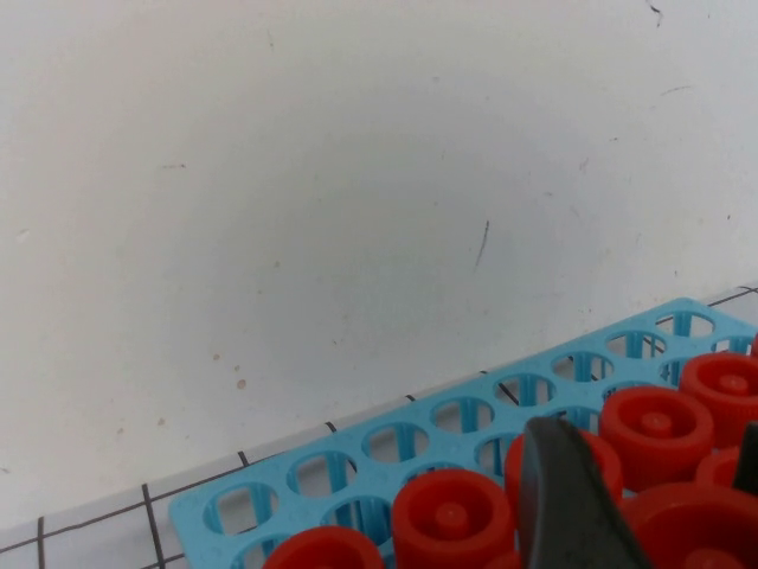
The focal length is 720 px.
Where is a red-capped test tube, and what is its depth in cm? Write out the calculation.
Position in the image: (656, 427)
Edges: (611, 444), (712, 423)
Span in the image = √((712 - 611)² + (444 - 423)²) = 103 px
Real span ≈ 2.7 cm
Distance from the camera = focal length · real span / span in the image = 720 · 2.7 / 103 = 18.9 cm
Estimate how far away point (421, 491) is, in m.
0.18
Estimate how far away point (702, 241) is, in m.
0.46
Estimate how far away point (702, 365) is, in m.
0.22
